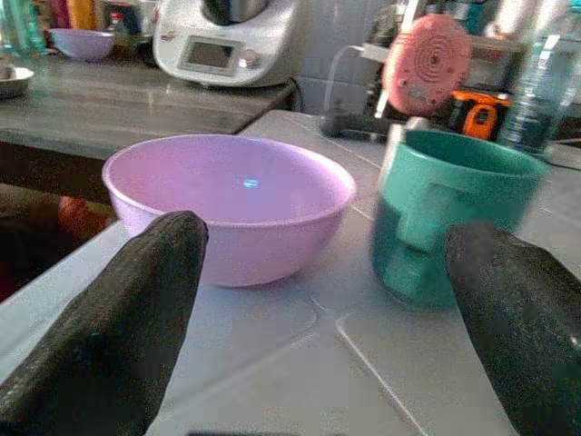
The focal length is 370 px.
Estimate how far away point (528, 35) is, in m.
0.614
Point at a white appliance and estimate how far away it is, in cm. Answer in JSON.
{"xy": [257, 52], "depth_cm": 74.2}
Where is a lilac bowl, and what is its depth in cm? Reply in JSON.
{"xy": [270, 199], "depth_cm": 26.8}
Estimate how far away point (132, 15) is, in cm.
98.6
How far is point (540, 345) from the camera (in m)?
0.064
